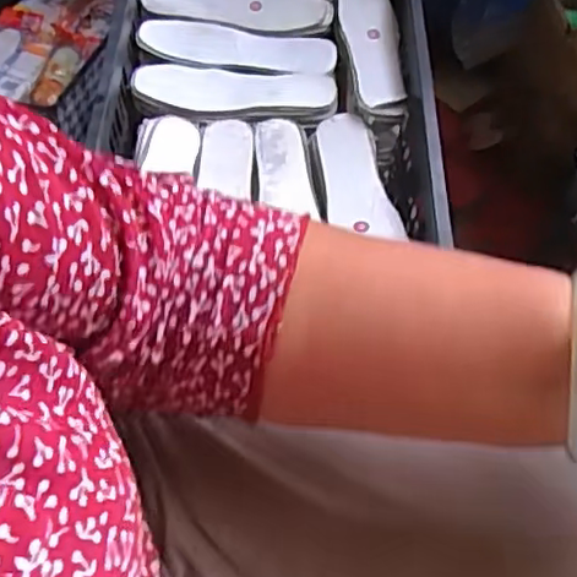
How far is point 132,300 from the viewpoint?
29.3 centimetres

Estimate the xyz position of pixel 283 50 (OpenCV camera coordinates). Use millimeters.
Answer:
(-6, -290, 887)

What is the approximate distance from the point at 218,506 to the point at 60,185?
0.207m

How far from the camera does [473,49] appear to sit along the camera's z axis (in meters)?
0.980

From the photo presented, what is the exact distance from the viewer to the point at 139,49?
0.868m

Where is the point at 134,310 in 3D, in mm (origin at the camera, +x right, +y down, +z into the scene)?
(-61, 8, 298)

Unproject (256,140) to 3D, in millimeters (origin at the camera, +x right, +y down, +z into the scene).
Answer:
(-36, -167, 824)

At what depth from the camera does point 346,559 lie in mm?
401

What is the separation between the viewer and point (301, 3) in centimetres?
89.3

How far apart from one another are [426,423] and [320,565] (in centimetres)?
13.0

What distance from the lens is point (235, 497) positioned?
402mm

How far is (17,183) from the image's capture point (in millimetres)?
246

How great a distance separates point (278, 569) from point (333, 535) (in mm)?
35

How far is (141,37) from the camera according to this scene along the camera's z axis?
0.885 metres

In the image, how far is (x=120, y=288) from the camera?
29.2 cm

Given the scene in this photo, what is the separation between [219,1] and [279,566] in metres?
0.704

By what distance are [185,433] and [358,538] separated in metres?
0.101

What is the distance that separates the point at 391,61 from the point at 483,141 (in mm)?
265
